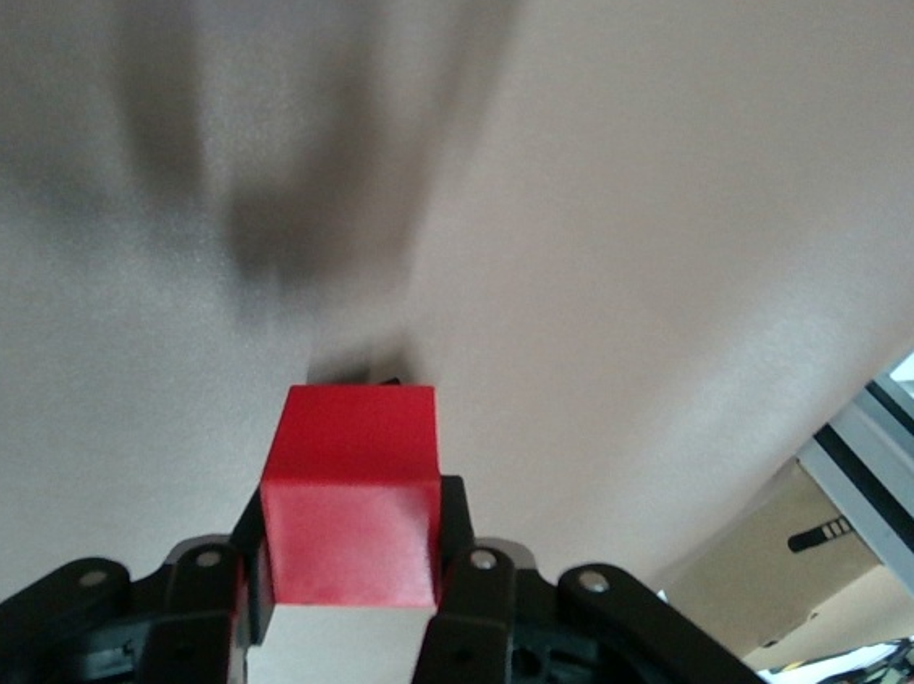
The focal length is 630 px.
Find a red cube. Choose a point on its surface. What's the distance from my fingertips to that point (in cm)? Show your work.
Where the fingertips would meet: at (361, 539), depth ≈ 16.4 cm
Red cube: at (353, 492), depth ≈ 12.3 cm
Ahead = object depth - fingertip depth = 12.3 - 16.4 = -4.1 cm
Right of the fingertips ≈ 0.1 cm
Down from the fingertips ≈ -2.5 cm
Total distance = sqrt(ahead^2 + right^2 + down^2) = sqrt((-4.1)^2 + 0.1^2 + (-2.5)^2) = 4.8 cm
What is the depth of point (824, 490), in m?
0.288
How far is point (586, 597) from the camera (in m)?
0.105
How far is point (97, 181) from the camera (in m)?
0.132
